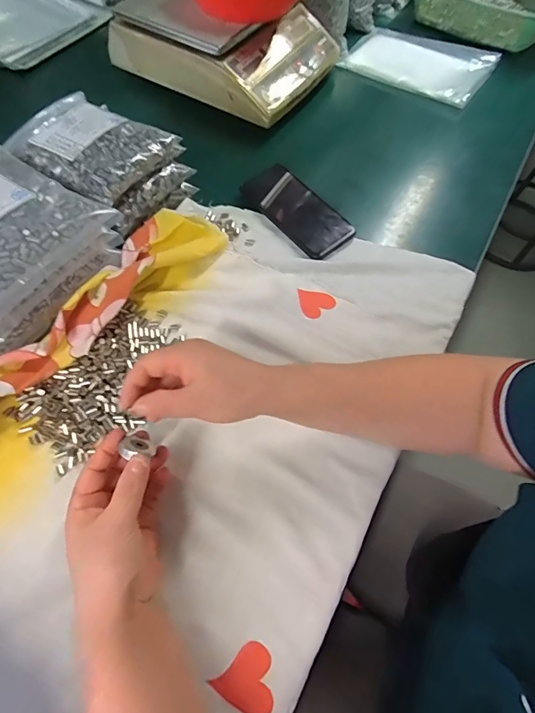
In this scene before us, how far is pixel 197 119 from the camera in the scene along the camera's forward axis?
27.05 inches

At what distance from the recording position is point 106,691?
25.9cm

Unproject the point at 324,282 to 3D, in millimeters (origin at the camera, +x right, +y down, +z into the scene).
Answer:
(70, -93, 494)

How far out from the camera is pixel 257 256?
1.653 feet

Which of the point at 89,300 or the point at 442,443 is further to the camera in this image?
the point at 89,300

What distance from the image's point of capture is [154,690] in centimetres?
27.4

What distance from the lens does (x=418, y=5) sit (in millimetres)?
810

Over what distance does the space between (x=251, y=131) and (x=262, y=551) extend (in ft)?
2.07

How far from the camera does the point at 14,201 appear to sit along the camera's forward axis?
0.39 m

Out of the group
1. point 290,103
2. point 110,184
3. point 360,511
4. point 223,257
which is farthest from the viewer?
point 290,103

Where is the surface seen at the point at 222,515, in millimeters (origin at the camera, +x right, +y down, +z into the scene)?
(-41, 142, 376)

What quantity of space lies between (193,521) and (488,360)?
0.30m

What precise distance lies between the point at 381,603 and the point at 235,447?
0.31 metres

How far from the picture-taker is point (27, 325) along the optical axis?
1.341ft

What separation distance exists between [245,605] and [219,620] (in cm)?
2.3

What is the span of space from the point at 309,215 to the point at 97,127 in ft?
0.92

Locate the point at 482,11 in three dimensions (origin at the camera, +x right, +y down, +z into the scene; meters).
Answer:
(0.402, -0.648, 0.720)

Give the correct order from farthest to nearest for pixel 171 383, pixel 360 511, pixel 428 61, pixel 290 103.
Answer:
pixel 428 61 → pixel 290 103 → pixel 360 511 → pixel 171 383

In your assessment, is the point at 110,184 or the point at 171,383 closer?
the point at 171,383

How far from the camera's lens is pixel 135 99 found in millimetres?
710

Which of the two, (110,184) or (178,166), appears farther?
(178,166)

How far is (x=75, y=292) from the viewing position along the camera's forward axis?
41.9 centimetres

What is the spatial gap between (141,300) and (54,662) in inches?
12.99
